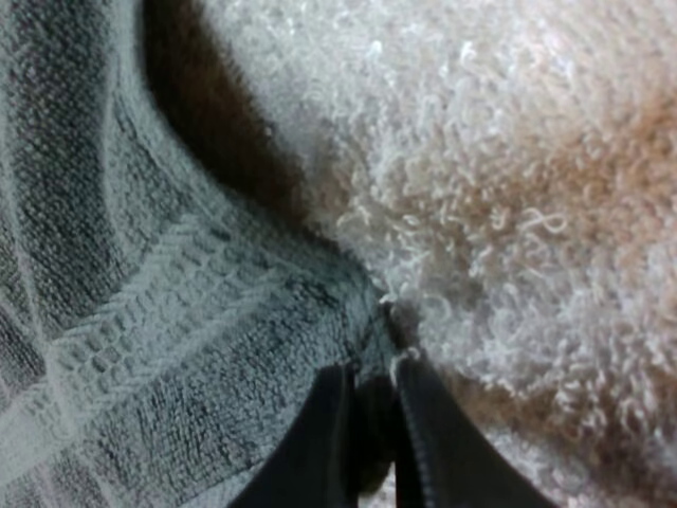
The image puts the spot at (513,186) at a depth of 10.4 cm.
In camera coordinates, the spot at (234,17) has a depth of 12.3 cm.
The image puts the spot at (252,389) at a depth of 14.5 cm.
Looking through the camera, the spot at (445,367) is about 12.1 cm away.
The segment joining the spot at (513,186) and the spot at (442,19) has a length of 2.8 cm.
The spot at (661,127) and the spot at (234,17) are 7.8 cm apart.
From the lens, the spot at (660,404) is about 10.3 cm away.
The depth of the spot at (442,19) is 10.1 cm.
